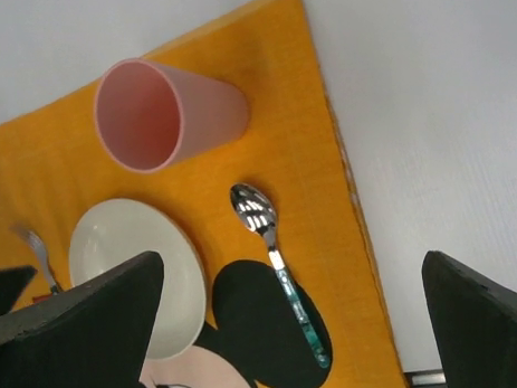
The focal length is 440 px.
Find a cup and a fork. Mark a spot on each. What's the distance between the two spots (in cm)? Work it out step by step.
Cup: at (160, 114), depth ~ 40.1 cm
Fork: at (28, 235), depth ~ 59.8 cm
Gap in the image plane ~ 27.9 cm
Depth gap = 59.8 - 40.1 = 19.7 cm
Distance = sqrt(gap in the image plane**2 + depth gap**2) = sqrt(27.9**2 + 19.7**2) = 34.2 cm
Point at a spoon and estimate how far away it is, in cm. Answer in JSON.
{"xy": [254, 209], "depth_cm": 43.8}
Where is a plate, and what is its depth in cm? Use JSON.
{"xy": [117, 229], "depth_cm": 52.8}
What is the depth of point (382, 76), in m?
0.386
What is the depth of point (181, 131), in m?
0.322
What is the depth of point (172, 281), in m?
0.516
